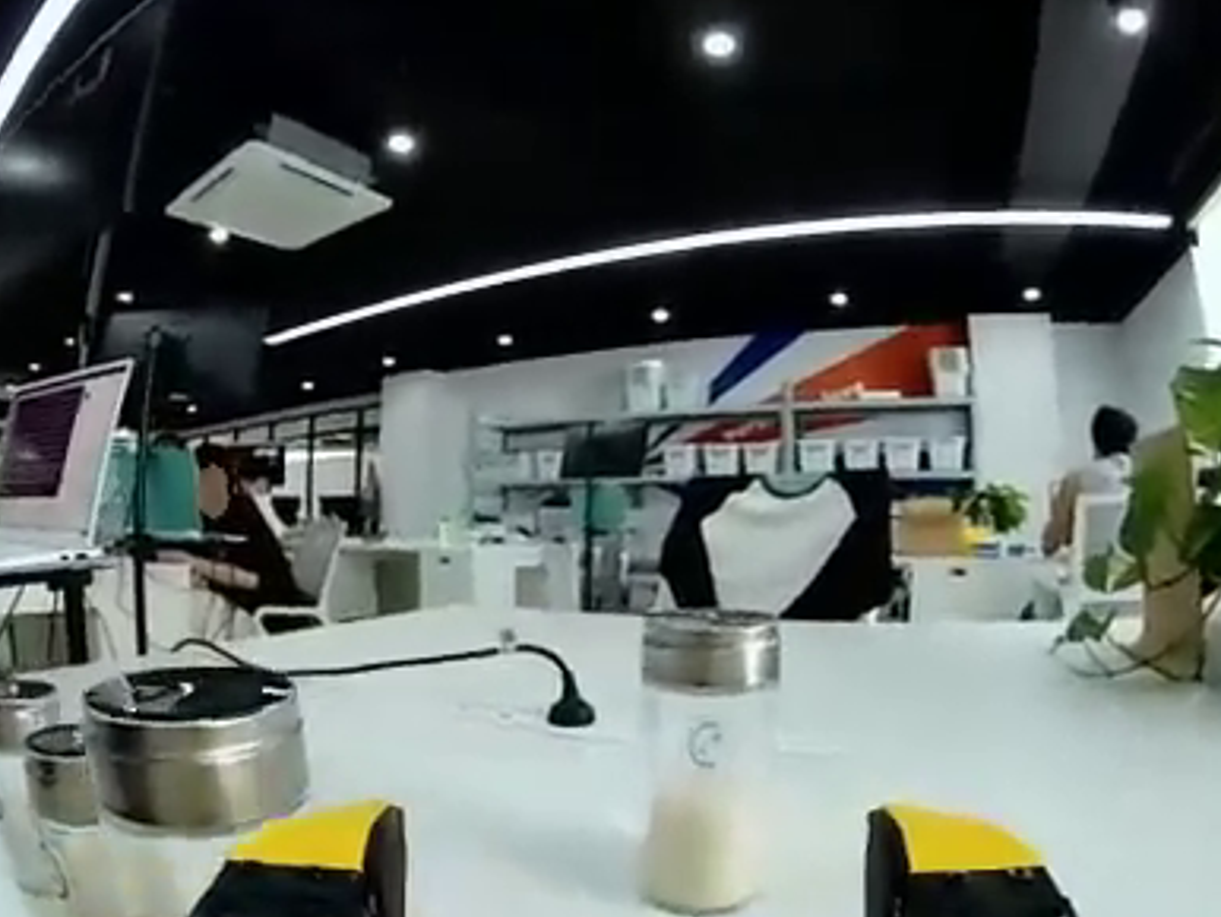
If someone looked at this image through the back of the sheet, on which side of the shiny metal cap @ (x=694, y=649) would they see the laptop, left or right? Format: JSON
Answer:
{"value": "right"}
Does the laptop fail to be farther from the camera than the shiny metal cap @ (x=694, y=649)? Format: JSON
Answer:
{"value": "no"}
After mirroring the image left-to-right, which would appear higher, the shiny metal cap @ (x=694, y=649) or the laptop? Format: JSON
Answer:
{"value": "the laptop"}
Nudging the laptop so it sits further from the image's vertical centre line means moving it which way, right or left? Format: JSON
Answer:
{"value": "left"}
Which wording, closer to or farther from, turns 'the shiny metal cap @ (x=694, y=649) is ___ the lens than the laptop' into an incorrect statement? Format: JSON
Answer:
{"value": "farther from"}
